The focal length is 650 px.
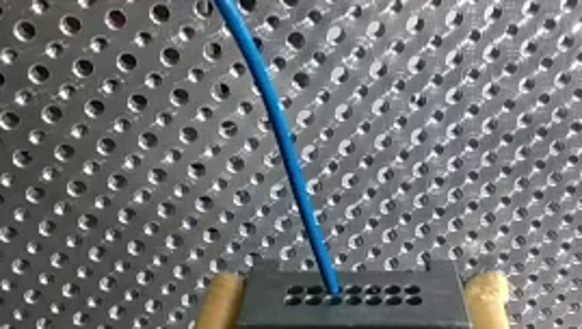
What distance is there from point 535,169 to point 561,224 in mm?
44

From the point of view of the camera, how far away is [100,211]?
34.9cm

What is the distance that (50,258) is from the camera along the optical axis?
0.359 m

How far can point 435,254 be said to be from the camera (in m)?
0.383

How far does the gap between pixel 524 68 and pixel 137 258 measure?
0.763ft

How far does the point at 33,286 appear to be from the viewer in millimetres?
364

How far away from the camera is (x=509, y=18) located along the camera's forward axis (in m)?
0.327

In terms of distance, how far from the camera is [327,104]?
0.337 metres

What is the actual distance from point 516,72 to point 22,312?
301 millimetres

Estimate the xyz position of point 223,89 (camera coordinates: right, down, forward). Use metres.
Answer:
(-0.034, -0.037, 0.336)

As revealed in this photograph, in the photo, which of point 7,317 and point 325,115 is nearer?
point 325,115

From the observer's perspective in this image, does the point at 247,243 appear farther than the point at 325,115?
Yes

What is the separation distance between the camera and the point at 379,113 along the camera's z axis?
1.122ft

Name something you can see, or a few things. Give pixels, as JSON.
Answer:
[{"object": "connector", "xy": [351, 310]}]

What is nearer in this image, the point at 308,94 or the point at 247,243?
the point at 308,94

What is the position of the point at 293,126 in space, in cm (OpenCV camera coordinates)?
(0.1, -2.0, 34.1)

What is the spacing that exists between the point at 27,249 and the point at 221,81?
139 millimetres

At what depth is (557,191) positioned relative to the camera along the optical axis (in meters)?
0.373
